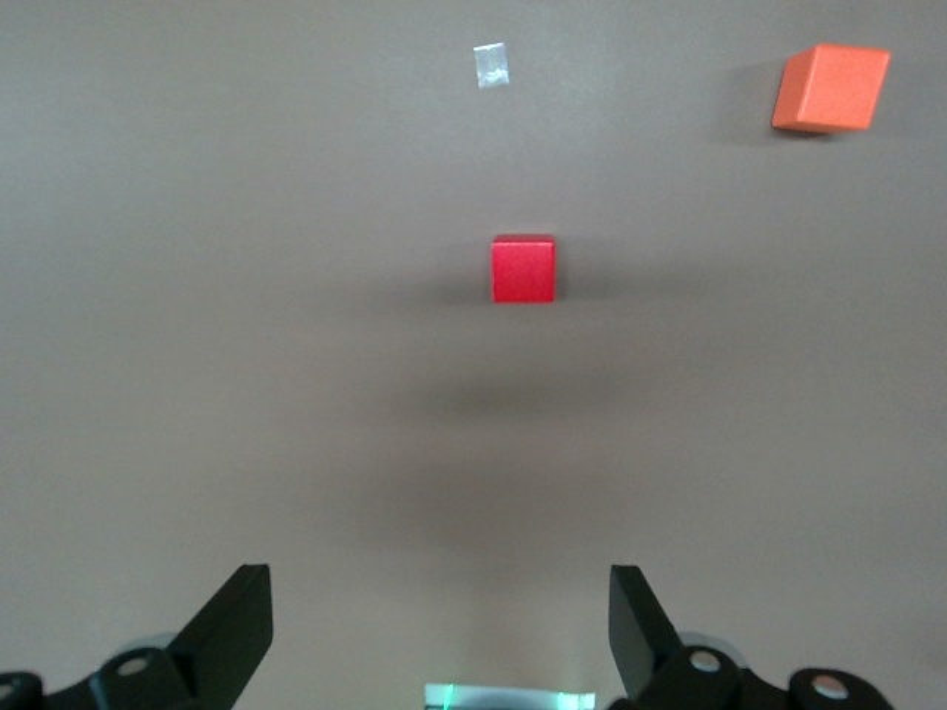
* **fingertips to the red block at pixel (521, 269) (centimeters):** right: 4.4, up: 10.9, forward: 30.0
